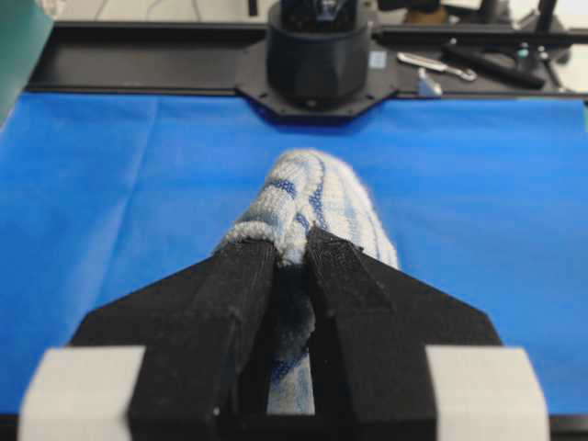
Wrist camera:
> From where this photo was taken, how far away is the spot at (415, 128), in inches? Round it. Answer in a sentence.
Along the camera's viewing axis, the spot at (415, 128) is 28 in out.
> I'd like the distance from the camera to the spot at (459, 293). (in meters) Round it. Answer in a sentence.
Seen from the camera, the spot at (459, 293) lies at a depth of 0.52 m.
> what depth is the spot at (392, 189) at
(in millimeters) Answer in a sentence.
From the lens, the spot at (392, 189) is about 623 mm away.
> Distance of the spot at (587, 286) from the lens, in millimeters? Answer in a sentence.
Seen from the camera, the spot at (587, 286) lies at a depth of 527 mm.
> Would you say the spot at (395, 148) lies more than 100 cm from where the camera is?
no
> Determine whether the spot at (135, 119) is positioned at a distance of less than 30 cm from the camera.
no
